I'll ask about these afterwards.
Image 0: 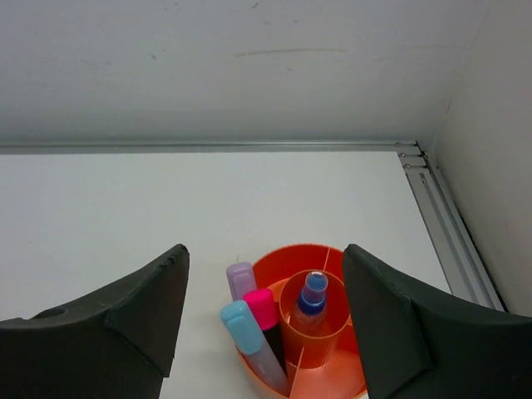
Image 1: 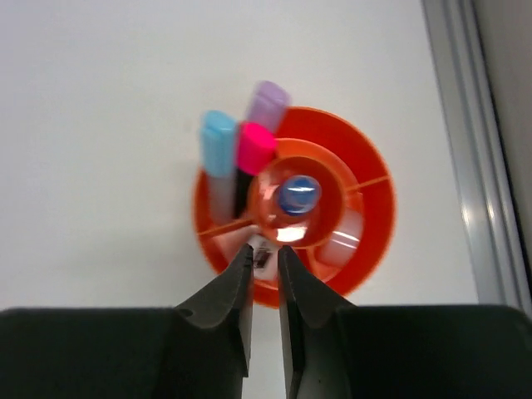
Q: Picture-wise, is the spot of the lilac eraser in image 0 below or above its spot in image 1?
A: below
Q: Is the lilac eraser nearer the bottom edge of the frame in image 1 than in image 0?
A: no
